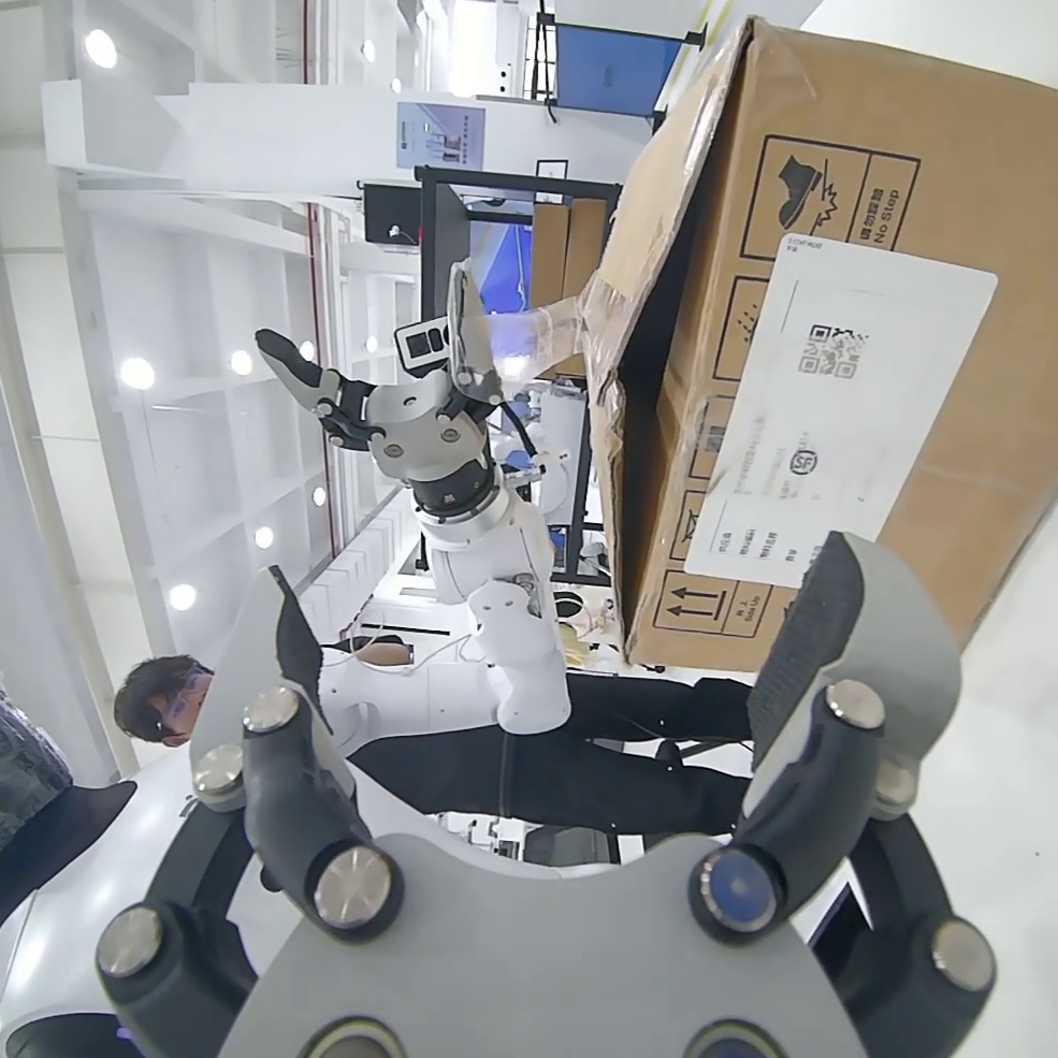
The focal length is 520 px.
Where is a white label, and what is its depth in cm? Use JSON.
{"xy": [861, 341], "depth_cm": 18.3}
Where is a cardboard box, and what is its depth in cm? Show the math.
Position in the image: (975, 392)
Edge pixels: (737, 669), (959, 65)
Span in pixels = √((959 − 737)² + (669 − 65)²) = 644 px
Real span ≈ 24.5 cm
Depth = focal length × real span / span in pixels = 520 × 24.5 / 644 = 19.8 cm
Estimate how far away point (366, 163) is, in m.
3.919
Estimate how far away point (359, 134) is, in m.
3.856
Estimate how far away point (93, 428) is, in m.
3.562
